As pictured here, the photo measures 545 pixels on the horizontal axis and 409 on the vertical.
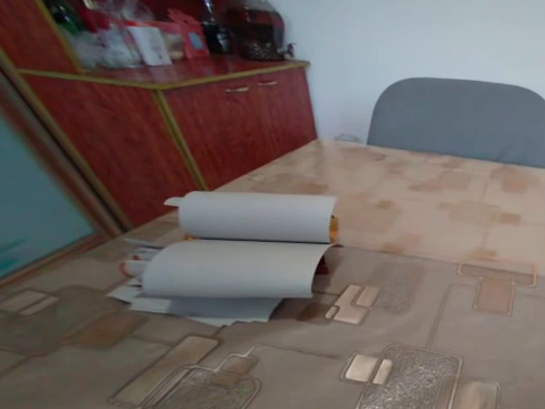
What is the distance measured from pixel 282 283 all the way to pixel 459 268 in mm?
190

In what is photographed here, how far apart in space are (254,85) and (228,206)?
4.326 ft

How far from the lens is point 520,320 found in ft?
0.877

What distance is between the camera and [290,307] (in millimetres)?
359

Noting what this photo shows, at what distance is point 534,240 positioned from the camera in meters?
0.374

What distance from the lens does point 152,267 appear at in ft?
1.138

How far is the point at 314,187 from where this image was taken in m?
0.592

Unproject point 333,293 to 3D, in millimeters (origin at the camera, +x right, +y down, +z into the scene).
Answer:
(51, 114, 363)

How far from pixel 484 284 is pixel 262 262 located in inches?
8.45

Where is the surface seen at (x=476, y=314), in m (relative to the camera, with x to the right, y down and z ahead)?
(0.173, 0.136, 0.289)

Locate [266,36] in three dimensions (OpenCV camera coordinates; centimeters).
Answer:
(-0.2, -86.5, 166.2)

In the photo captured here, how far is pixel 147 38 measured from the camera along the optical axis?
1500 millimetres

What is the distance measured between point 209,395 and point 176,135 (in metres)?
1.181

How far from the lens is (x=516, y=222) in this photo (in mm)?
416

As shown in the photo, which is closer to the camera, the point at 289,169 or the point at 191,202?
the point at 191,202

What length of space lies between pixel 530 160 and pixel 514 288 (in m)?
0.515

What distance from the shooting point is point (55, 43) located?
4.409 ft

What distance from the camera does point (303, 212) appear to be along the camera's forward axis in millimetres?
339

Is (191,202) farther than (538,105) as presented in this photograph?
No

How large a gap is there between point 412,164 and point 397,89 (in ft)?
0.886
